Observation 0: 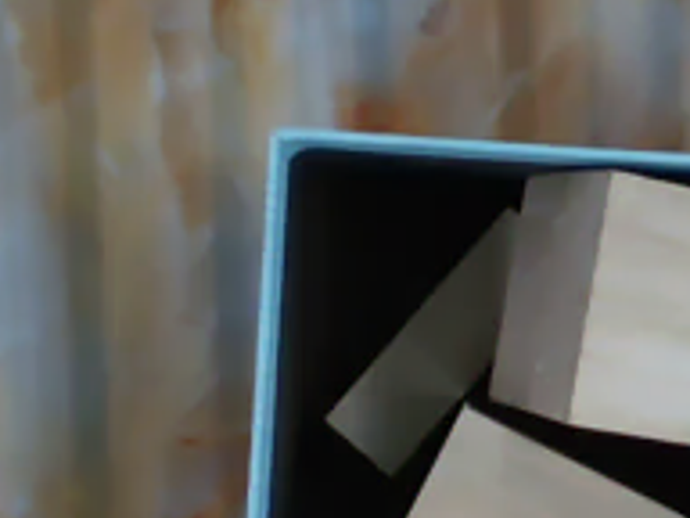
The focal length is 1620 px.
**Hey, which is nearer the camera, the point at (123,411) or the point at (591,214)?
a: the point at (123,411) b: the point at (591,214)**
b

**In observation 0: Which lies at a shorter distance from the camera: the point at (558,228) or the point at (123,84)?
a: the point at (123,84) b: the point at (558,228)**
b

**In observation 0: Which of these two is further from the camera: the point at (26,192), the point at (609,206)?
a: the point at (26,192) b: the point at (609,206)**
a

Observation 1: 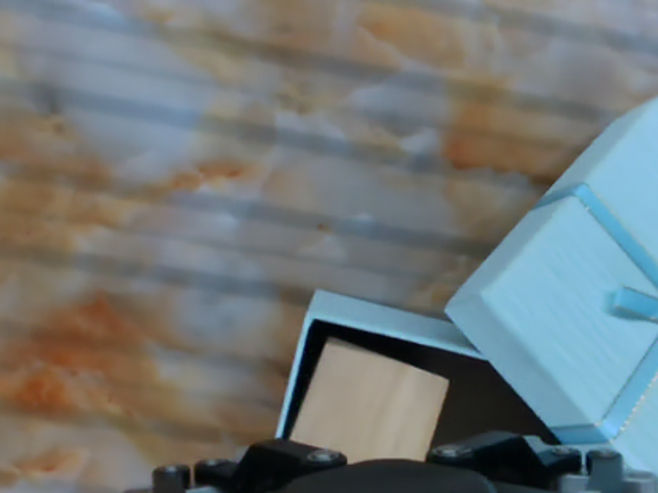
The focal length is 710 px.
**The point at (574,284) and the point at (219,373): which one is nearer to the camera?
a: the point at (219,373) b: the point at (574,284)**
b

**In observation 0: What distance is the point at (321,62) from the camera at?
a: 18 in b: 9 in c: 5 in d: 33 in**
a

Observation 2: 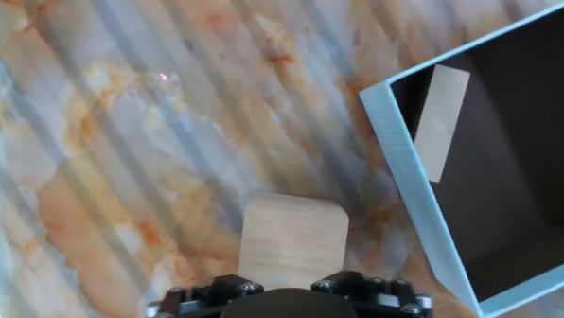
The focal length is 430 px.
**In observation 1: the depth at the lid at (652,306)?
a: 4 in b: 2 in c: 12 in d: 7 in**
c

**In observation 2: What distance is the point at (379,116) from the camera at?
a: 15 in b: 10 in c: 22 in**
b

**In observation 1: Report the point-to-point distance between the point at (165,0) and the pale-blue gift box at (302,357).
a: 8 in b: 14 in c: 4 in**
a

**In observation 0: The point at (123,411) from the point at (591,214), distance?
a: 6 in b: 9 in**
a

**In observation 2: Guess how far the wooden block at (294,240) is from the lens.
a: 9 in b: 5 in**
a

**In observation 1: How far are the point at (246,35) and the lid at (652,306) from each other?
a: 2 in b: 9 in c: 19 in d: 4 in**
b

